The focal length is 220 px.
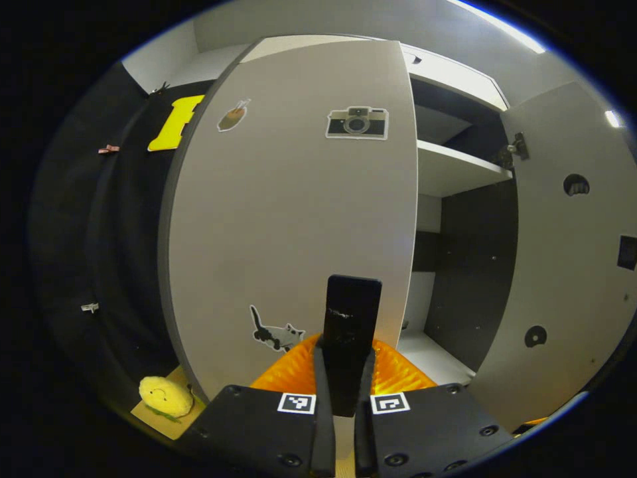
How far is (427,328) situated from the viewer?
49.9 centimetres

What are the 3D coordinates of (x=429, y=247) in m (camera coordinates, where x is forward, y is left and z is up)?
(0.515, -0.298, -0.025)

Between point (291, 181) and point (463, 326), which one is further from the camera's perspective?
point (463, 326)

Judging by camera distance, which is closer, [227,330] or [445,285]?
[227,330]

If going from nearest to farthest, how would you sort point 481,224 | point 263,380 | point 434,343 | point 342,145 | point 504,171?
point 263,380 < point 342,145 < point 504,171 < point 481,224 < point 434,343

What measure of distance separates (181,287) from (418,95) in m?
0.504

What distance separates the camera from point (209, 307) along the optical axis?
18.6 cm

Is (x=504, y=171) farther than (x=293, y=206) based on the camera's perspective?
Yes

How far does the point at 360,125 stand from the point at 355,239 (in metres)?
0.108

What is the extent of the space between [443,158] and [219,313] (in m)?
0.374

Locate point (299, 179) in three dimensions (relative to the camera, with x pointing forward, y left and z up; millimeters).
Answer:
(161, 16, 53)

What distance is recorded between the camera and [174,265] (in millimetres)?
200

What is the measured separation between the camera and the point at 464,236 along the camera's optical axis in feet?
1.296

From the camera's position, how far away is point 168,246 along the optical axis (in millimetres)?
202

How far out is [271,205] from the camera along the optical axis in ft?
0.549

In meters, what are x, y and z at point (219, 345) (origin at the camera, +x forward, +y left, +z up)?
(0.184, 0.110, -0.128)

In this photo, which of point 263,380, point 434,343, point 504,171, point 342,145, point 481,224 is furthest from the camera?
point 434,343

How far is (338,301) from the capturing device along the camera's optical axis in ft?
0.374

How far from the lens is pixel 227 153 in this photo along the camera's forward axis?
185 mm

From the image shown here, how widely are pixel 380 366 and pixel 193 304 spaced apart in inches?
7.75

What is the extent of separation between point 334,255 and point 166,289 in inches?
8.30

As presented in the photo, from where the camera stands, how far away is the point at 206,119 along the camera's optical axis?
0.664 ft

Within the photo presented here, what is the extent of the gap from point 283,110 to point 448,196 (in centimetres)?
47.4
